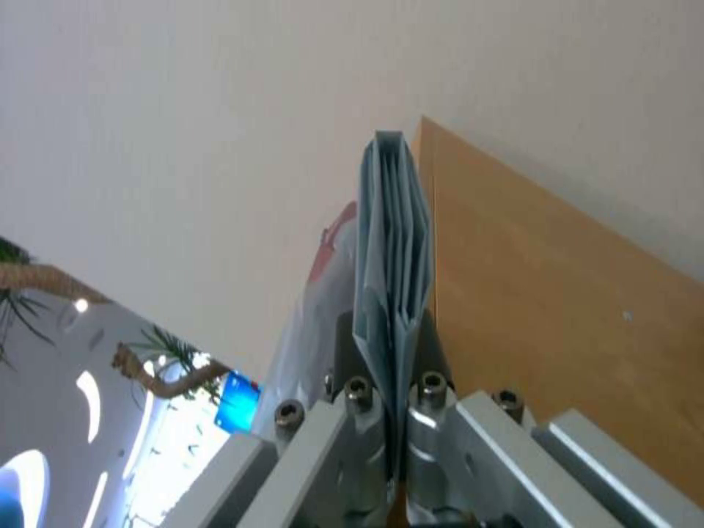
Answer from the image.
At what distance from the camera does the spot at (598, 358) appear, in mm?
about 188 millimetres
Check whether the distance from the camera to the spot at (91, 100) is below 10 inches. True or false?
false
